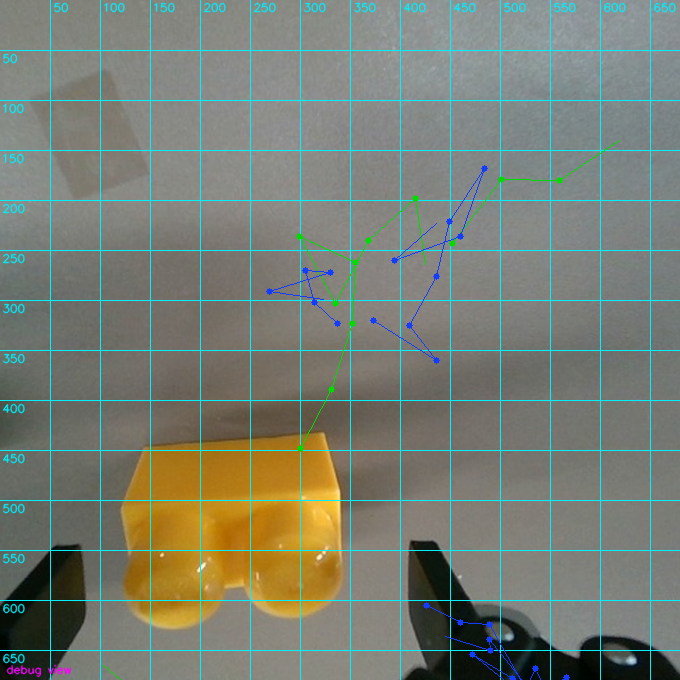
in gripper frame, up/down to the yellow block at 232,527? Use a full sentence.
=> In the gripper frame, the vertical correction needed to align with the yellow block at 232,527 is 0.011 m up.
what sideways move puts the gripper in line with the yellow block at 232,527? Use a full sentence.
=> For the fingers to line up with the yellow block at 232,527, the hand should shift 0.004 m left.
